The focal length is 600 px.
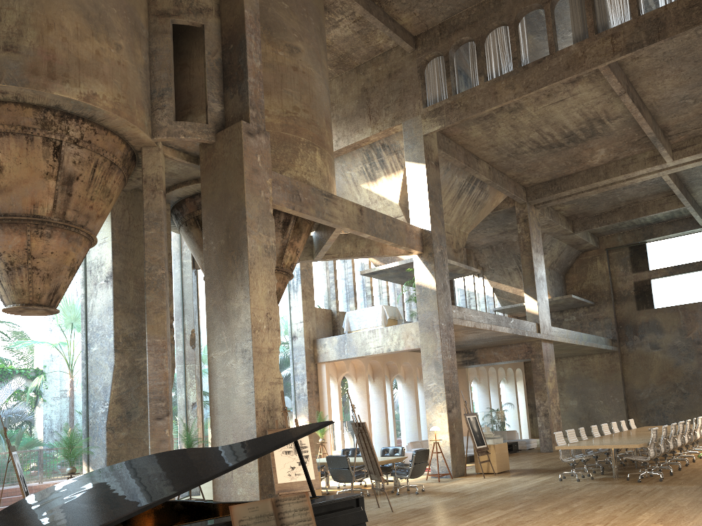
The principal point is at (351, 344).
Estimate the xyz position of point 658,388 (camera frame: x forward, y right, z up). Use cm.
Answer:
(2712, 1384, -200)

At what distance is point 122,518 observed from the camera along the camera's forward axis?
78.0 inches

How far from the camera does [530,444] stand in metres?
22.4

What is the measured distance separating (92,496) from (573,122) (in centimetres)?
1744

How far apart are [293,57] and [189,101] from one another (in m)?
2.36

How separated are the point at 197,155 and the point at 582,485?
9.57 meters

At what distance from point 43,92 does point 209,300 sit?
12.2 ft

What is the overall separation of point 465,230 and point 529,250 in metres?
2.40

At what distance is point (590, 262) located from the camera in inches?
1140

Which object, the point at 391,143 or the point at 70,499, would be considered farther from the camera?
the point at 391,143

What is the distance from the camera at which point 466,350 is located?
892 inches

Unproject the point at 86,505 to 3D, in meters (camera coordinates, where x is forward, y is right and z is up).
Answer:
(2.29, -1.01, -0.61)

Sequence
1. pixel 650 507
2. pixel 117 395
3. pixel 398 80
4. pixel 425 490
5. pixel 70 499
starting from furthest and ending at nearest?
1. pixel 398 80
2. pixel 425 490
3. pixel 117 395
4. pixel 650 507
5. pixel 70 499

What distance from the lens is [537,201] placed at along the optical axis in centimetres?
2141

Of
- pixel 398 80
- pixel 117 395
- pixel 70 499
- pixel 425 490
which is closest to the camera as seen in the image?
pixel 70 499

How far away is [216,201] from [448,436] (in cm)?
809

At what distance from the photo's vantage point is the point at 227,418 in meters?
9.50

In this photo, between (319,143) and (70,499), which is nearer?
(70,499)

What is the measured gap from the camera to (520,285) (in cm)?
2791

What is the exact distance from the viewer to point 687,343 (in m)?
26.5

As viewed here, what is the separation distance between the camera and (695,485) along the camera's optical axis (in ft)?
35.7

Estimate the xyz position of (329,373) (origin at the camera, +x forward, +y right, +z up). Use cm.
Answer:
(1811, -65, -88)
